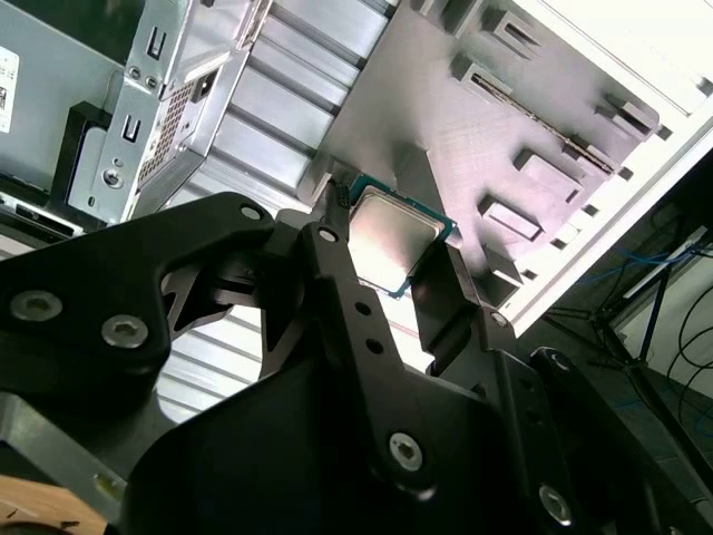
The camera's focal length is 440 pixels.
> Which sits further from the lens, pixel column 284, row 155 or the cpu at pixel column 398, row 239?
Pixel column 284, row 155
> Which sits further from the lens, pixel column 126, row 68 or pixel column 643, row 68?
Pixel column 643, row 68
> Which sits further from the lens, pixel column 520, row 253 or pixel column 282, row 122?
Pixel column 520, row 253
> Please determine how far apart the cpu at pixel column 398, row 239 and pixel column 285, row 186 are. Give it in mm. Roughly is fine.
244 mm
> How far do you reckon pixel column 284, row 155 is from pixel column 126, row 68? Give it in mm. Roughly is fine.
197 mm
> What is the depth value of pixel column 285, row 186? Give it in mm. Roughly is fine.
382 mm
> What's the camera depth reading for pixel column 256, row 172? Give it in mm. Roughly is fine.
376 mm
